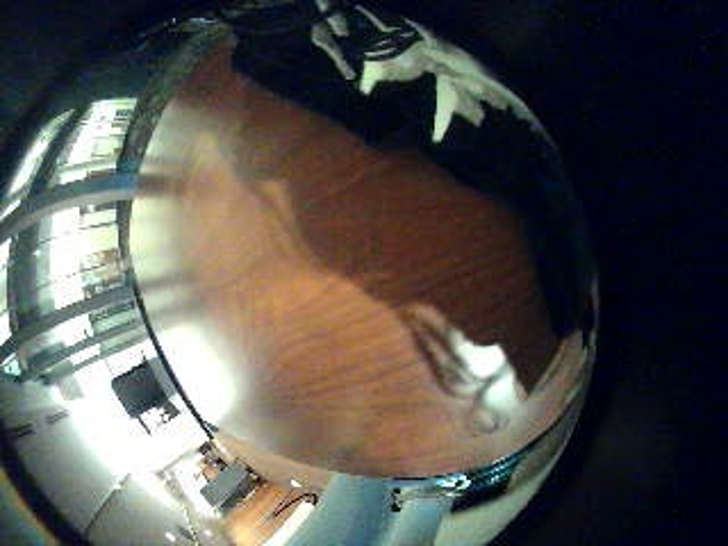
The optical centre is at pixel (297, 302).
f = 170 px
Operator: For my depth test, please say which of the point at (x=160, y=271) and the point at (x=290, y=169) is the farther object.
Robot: That would be the point at (x=160, y=271).
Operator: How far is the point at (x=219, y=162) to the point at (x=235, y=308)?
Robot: About 112 mm.
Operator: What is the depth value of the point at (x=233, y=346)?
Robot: I'd estimate 147 mm.
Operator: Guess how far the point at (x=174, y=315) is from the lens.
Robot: That's 227 mm.
